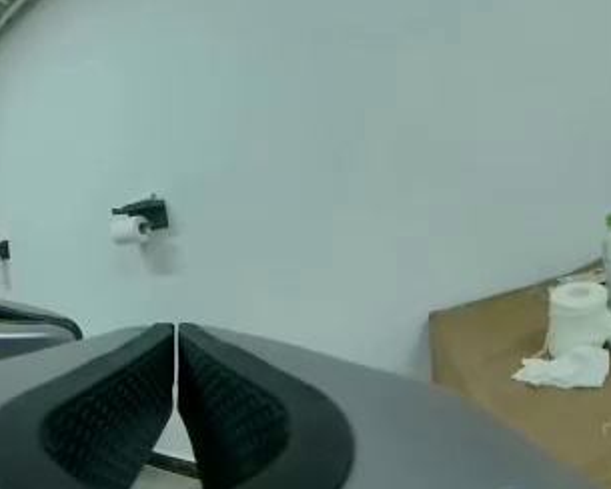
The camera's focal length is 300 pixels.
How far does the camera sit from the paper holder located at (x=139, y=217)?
Roughly 0.865 m.

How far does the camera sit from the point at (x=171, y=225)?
Roughly 0.930 m.

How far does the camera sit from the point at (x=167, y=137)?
Roughly 0.881 m.

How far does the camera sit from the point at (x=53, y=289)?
Roughly 1.078 m.

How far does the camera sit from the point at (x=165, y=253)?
Roughly 0.950 m.

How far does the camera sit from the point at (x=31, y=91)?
Roughly 0.938 m.

